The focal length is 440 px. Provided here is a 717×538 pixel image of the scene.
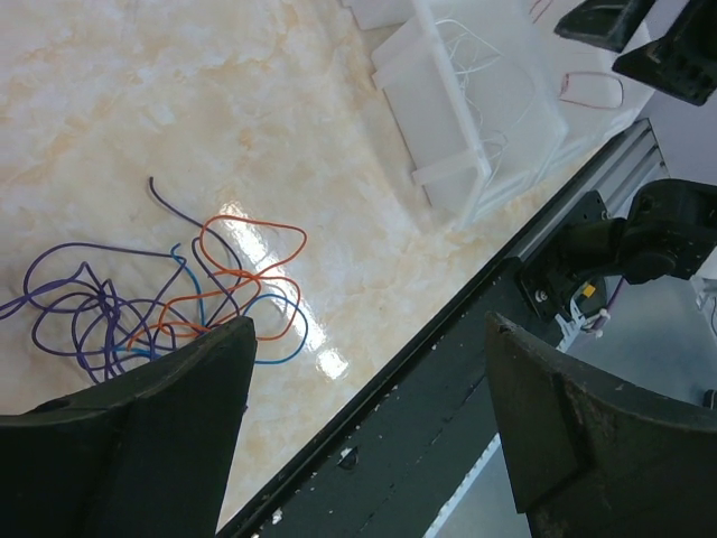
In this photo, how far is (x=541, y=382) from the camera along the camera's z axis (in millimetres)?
97

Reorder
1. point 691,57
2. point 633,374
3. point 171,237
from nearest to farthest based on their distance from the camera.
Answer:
point 171,237
point 691,57
point 633,374

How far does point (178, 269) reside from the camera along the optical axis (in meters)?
0.282

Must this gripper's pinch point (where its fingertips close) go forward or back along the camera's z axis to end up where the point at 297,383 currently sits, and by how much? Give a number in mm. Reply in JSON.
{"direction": "forward", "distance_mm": 172}

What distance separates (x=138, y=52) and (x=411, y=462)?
1.192 ft

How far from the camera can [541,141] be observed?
402 millimetres

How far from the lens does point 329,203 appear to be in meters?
0.347

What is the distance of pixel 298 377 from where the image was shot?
32.2cm

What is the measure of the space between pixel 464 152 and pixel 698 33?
17.3cm

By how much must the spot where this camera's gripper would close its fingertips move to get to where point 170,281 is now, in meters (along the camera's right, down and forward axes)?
(-0.123, -0.012, 0.126)

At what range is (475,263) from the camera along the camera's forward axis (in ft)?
1.418

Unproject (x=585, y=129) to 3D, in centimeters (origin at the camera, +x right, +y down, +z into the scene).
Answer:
(24.8, -15.7, 48.7)

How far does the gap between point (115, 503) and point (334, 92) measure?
1.121 ft

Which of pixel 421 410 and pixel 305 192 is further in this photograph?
pixel 421 410

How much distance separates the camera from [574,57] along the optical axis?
0.466 metres

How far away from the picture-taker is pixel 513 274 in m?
0.459

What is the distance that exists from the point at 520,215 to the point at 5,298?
0.445 meters

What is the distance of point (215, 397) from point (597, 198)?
1.853 feet

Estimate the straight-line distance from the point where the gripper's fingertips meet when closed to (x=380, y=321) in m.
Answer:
0.218

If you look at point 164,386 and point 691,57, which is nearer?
point 164,386

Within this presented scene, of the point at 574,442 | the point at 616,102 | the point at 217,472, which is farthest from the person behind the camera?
the point at 616,102

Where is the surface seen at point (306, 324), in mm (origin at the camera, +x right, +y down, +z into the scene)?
(-43, 41, 328)

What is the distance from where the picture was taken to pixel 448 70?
1.055 feet

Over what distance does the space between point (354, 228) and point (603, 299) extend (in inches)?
14.42

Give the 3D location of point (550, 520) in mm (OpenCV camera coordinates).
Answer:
(40, 54, 93)

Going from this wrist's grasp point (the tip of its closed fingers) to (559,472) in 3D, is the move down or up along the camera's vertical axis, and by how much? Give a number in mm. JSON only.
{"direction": "down", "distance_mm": 22}

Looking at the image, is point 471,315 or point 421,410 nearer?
point 421,410
